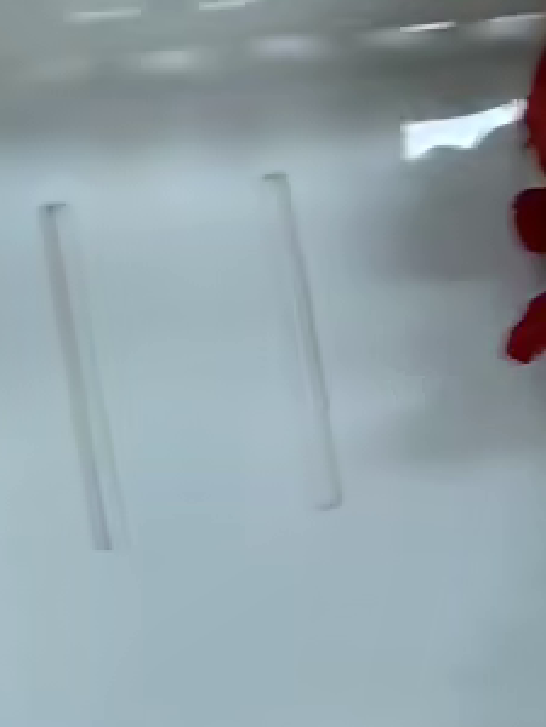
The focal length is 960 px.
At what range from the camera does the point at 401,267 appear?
0.215 metres

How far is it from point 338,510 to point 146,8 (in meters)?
0.110

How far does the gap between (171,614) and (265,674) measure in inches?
0.97

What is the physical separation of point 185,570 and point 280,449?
3.3 centimetres

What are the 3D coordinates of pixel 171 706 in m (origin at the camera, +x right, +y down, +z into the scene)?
(-0.022, 0.074, 0.204)

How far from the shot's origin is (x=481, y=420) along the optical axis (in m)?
0.214

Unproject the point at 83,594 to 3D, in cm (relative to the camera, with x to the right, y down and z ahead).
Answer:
(-4.0, 4.9, 20.4)

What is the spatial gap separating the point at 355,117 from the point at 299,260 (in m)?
0.035

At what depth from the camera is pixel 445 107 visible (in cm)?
21.9

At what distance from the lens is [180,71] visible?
21.2 cm

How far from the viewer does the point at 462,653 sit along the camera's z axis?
209 millimetres

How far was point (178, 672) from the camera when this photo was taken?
204mm

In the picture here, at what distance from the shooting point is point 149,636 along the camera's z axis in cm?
20.4

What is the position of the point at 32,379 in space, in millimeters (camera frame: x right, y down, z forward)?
(-50, 4, 205)

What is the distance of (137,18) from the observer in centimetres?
19.4

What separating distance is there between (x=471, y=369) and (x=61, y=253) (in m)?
0.093

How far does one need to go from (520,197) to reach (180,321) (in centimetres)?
8.0

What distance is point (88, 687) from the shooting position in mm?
202
